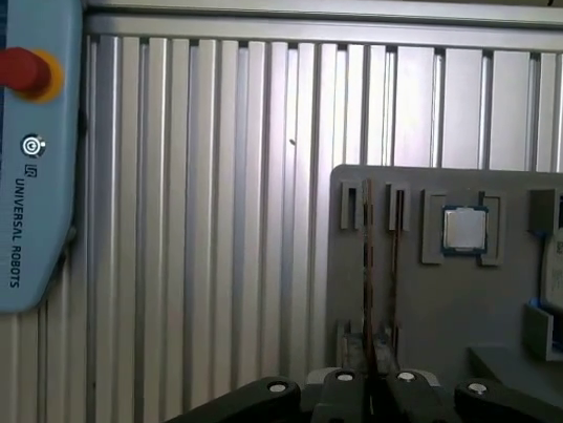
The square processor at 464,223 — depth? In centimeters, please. 31.9 cm
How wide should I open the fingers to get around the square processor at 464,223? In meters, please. 0.034 m
